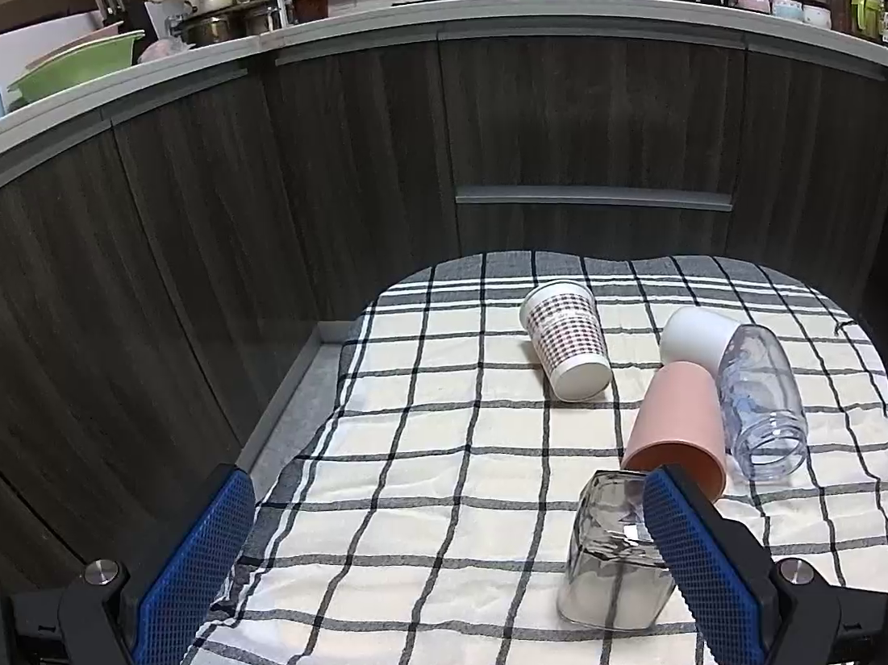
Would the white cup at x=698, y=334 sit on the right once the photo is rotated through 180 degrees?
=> no
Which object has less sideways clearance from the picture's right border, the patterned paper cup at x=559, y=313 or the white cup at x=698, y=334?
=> the white cup
